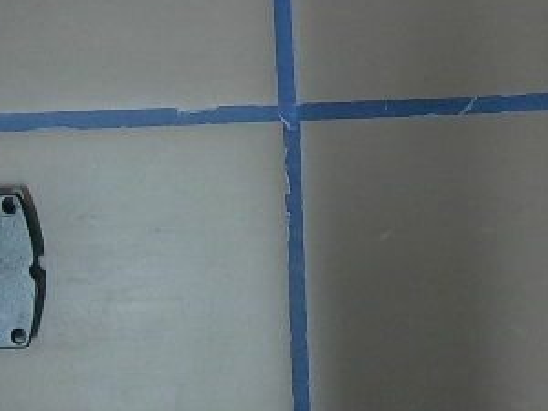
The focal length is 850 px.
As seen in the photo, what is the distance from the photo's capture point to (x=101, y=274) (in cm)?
49.9

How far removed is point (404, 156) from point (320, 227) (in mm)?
64

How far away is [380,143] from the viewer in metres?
0.483

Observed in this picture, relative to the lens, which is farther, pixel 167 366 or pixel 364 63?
pixel 167 366

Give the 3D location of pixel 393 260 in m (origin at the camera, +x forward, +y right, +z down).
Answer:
(0.494, 0.070, 0.032)

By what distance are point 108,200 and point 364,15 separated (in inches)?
7.07

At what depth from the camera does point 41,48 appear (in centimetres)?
47.8

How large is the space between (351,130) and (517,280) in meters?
0.133

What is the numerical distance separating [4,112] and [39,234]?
0.072m

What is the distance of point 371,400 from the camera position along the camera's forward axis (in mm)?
509

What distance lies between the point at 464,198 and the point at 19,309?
0.263m

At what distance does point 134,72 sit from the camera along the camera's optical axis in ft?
1.572

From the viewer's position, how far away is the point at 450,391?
50.7 centimetres

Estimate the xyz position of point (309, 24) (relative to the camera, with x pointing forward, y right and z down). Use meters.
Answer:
(0.473, 0.020, -0.102)

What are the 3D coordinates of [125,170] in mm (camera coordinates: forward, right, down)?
(488, -84, -20)

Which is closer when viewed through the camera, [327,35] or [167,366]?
[327,35]

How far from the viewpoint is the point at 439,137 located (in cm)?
48.2

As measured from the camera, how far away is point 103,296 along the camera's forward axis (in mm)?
501

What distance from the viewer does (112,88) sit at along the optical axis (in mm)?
481

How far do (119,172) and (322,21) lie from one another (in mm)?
144
